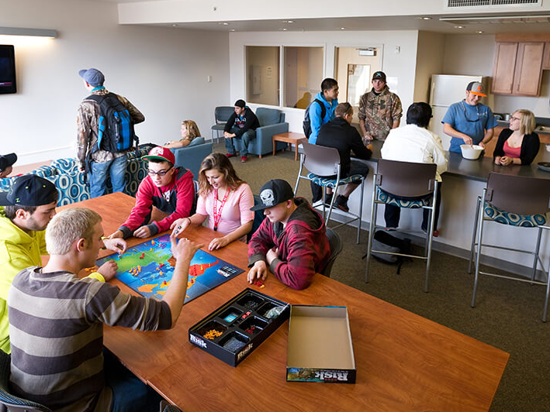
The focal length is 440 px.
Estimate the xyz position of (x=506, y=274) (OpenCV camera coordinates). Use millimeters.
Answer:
(2028, 597, 3717)

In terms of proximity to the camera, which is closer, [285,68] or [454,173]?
[454,173]

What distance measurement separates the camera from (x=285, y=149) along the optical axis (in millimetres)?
8668

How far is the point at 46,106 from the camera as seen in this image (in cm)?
692

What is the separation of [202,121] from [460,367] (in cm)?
839

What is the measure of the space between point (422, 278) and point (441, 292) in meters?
0.25

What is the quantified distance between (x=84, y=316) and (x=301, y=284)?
884 millimetres

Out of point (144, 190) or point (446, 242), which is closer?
point (144, 190)

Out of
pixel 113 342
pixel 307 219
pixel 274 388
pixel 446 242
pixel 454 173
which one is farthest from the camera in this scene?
pixel 446 242

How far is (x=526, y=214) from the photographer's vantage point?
9.93 ft

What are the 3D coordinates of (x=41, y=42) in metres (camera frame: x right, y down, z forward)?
(-3.42, -2.42, 6.67)

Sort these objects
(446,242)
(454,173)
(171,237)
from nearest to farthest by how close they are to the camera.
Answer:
(171,237) < (454,173) < (446,242)

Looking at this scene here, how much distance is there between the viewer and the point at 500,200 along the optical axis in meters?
3.06

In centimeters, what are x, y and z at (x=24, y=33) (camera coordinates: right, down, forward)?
(-344, -239, 625)

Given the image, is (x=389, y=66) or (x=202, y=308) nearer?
(x=202, y=308)

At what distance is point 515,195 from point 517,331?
3.12ft

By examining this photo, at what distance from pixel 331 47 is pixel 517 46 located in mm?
3059

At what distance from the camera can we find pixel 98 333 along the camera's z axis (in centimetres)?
162

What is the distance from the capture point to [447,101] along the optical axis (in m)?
6.94

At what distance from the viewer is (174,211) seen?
315cm

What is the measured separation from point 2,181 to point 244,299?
9.60ft

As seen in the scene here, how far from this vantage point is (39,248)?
2.15 meters

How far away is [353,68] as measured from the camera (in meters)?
8.32
